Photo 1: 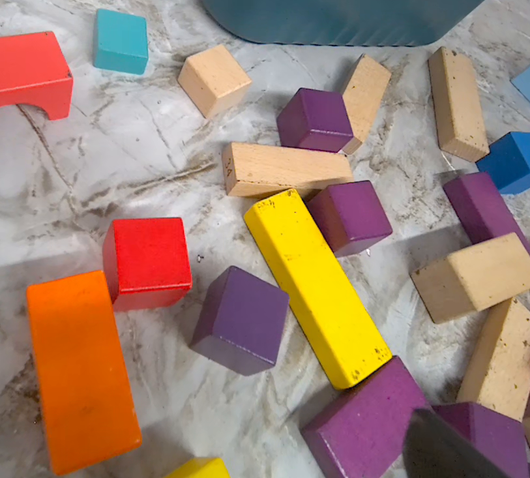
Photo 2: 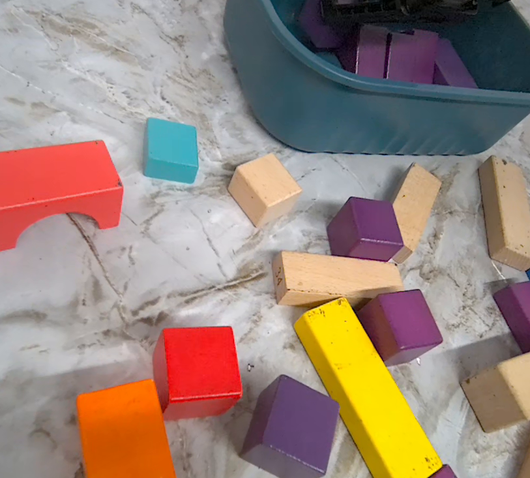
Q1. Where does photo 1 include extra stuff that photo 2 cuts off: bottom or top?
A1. bottom

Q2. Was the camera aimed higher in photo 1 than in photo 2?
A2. no

